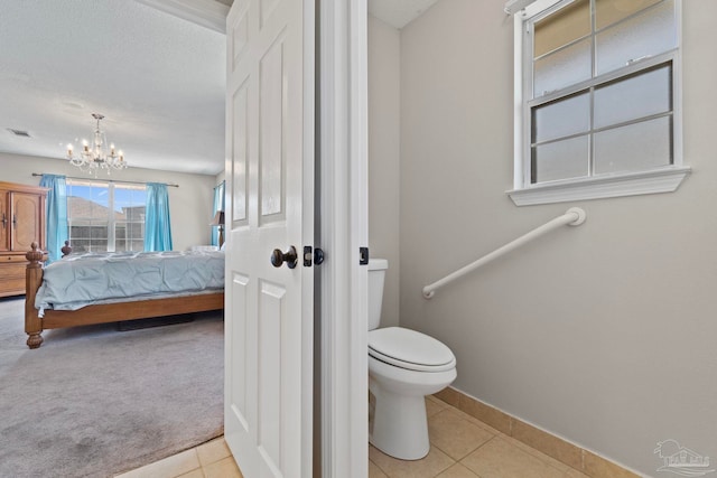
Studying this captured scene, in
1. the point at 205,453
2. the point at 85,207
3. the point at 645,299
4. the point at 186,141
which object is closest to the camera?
the point at 645,299

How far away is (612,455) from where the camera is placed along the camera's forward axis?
1125 millimetres

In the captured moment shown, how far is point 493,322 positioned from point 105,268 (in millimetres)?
3322

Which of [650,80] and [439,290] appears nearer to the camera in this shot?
[650,80]

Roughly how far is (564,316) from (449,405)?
2.66 ft

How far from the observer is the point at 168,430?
145cm

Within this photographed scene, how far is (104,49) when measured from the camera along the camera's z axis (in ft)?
7.59

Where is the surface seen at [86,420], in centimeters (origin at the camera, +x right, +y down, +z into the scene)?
(-138, 92, 153)

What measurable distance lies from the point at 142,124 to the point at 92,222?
3091mm

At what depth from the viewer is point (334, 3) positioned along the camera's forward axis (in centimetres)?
79

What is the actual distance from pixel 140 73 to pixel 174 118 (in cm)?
106

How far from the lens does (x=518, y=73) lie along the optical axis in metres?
1.43

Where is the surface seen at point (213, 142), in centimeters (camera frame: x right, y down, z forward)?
(-220, -146, 457)

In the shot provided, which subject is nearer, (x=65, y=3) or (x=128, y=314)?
(x=65, y=3)

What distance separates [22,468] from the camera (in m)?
1.20

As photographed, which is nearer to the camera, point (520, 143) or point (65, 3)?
point (520, 143)

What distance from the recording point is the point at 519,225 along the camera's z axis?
1407mm

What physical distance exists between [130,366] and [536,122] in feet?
9.81

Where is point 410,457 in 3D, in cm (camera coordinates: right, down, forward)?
(22, 92, 127)

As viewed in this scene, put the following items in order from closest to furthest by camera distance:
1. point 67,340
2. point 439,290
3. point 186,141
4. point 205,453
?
point 205,453, point 439,290, point 67,340, point 186,141

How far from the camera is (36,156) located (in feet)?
16.5

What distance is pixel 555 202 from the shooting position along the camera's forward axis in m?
1.28

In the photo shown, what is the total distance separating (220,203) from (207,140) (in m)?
1.97
